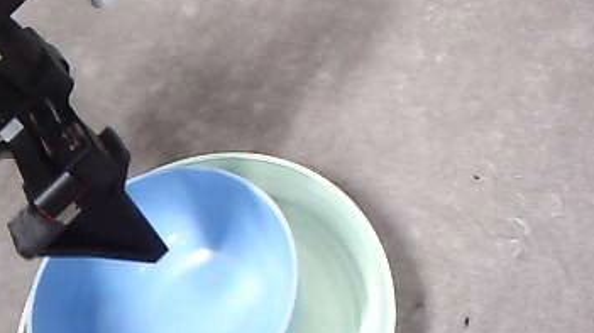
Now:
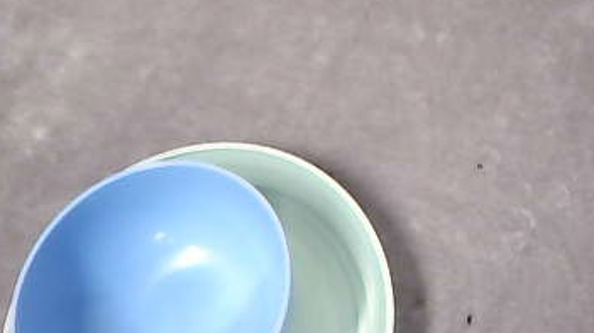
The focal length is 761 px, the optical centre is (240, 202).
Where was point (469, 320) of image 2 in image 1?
[467, 322]
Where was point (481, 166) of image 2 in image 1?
[478, 177]
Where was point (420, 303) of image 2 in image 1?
[420, 306]
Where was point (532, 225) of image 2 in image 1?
[526, 233]
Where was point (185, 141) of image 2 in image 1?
[194, 152]
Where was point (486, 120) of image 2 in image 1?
[482, 135]
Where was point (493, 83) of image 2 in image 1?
[489, 100]
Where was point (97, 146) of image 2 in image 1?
hidden
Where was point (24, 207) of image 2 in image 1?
hidden
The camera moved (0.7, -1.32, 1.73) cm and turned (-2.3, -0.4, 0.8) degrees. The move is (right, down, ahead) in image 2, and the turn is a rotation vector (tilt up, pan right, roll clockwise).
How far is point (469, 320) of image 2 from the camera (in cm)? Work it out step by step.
Same point in image 1: (467, 322)
Lens distortion: small
With the camera's turn undone = (467, 322) rotated by (2.3, 0.4, -0.8) degrees = (473, 288)
Disparity in y = 288 - 320 = -32 px
Pixels from centre = 288 - 202 = 86 px
Depth = (focal length × move down - pixels from centre × move ahead) / disparity = (761 × (-1.32) - 86 × 1.73) / (-32) = (-1004.52 - 148.78) / (-32) = -1153.3 / (-32) = 36.0 cm
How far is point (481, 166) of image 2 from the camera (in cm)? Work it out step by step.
Same point in image 1: (478, 177)
Lens distortion: small
With the camera's turn undone = (478, 177) rotated by (2.3, 0.4, -0.8) degrees = (484, 143)
Disparity in y = 143 - 166 = -23 px
Pixels from centre = 143 - 202 = -59 px
Depth = (focal length × move down - pixels from centre × move ahead) / disparity = (761 × (-1.32) - (-59) × 1.73) / (-23) = (-1004.52 - (-102.07)) / (-23) = -902.45 / (-23) = 39.2 cm
